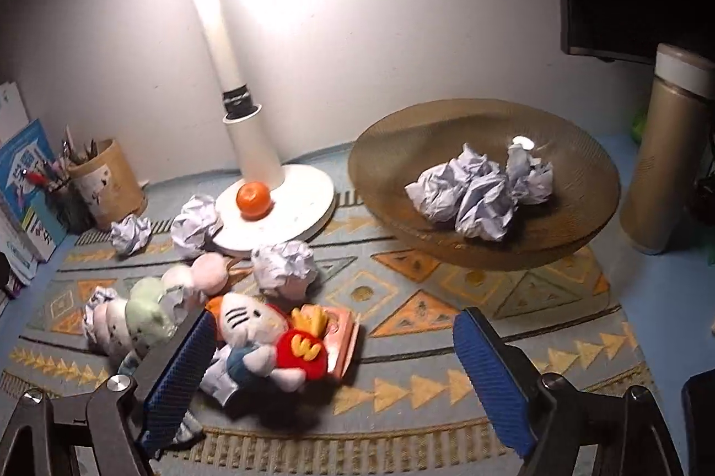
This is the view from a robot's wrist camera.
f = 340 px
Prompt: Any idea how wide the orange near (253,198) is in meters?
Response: 0.038

